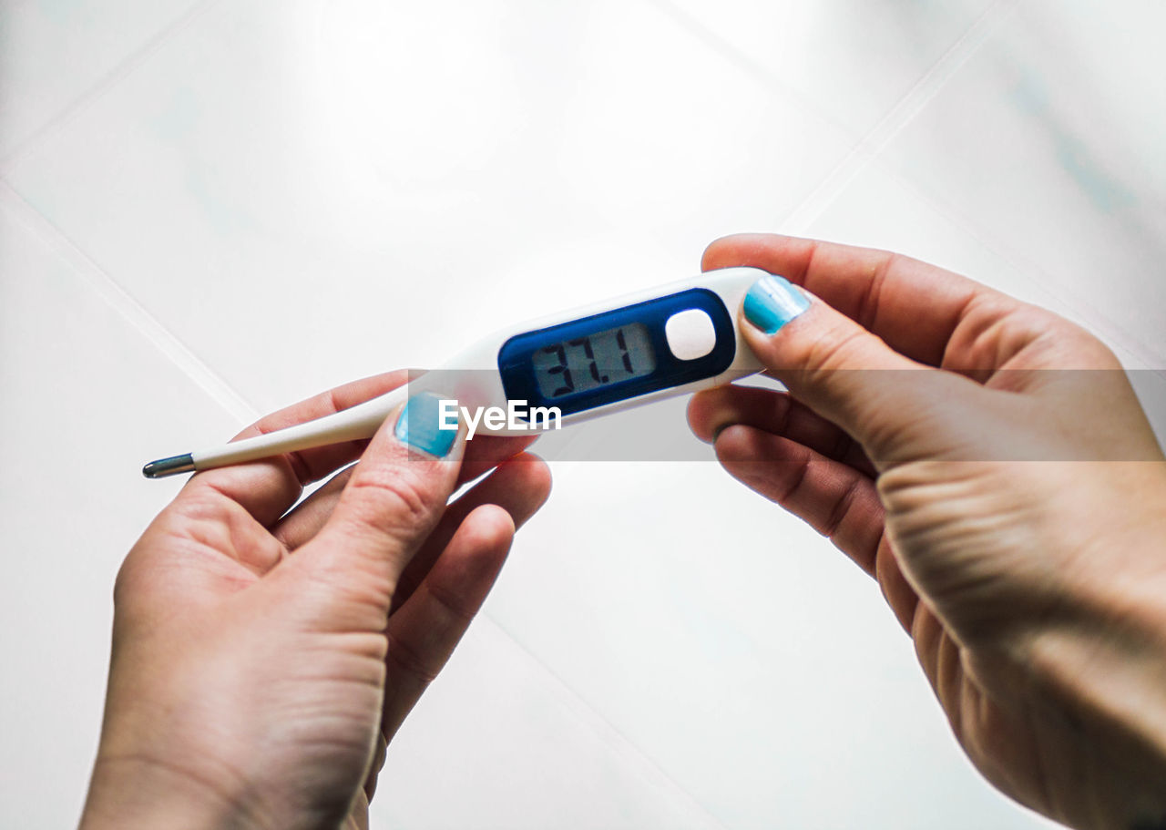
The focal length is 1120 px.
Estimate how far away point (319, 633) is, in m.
0.185
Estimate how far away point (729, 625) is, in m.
0.264
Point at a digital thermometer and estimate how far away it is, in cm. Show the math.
Pixel: (553, 366)
Opposite edges: (142, 468), (762, 273)
Span in the image = sqrt((762 - 142)^2 + (468 - 273)^2) = 650 px
Actual span ≈ 12.7 cm
Distance = focal length * actual span / span in the image = 1120 * 12.7 / 650 = 21.9 cm
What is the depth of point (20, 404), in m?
0.280
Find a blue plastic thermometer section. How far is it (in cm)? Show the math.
Pixel: (612, 355)
Opposite edges: (503, 379), (731, 328)
Span in the image = sqrt((731 - 503)^2 + (379 - 328)^2) = 234 px
Actual span ≈ 4.6 cm
Distance = focal length * actual span / span in the image = 1120 * 4.6 / 234 = 22.0 cm
